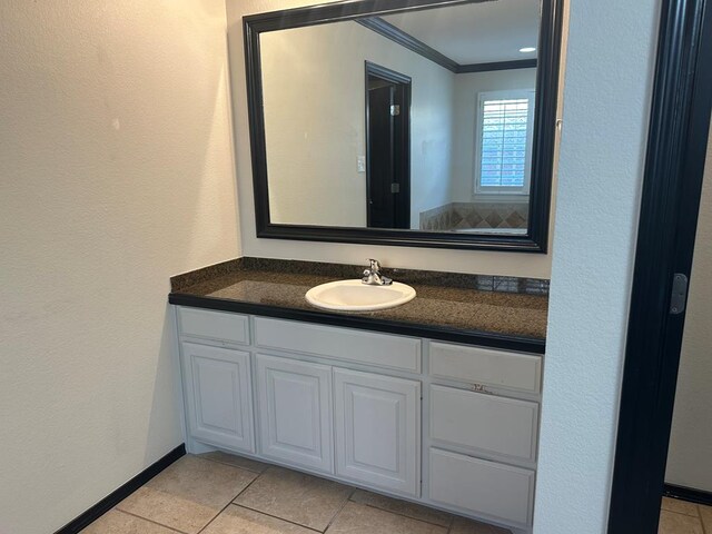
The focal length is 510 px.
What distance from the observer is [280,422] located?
212 centimetres

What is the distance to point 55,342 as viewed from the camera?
5.79 ft

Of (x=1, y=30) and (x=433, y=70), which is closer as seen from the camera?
(x=1, y=30)

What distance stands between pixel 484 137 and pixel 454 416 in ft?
3.52

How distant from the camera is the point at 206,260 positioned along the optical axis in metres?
2.42

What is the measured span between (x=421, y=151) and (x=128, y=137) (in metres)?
1.16

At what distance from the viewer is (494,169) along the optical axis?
2.03 meters

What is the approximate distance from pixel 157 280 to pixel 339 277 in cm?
80

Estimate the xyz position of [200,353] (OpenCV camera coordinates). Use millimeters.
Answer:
(-673, 374, 2229)

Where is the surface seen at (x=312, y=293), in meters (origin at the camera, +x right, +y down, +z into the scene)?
(-0.18, 0.11, 2.12)

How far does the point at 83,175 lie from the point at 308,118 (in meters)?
1.01

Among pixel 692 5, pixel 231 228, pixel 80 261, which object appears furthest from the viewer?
pixel 231 228

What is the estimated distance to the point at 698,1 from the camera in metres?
0.77

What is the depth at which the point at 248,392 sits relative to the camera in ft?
7.06

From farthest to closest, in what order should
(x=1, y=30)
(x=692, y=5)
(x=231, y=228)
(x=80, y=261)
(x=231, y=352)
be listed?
(x=231, y=228)
(x=231, y=352)
(x=80, y=261)
(x=1, y=30)
(x=692, y=5)

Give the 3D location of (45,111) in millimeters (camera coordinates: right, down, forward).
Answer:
(-1008, -503, 1666)

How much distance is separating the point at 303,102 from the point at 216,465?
5.59 ft

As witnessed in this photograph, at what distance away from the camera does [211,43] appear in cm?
231

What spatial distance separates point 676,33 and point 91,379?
6.58ft

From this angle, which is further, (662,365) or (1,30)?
(1,30)

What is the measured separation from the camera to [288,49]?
234 cm

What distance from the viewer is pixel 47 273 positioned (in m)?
1.72

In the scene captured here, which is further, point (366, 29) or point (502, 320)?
point (366, 29)
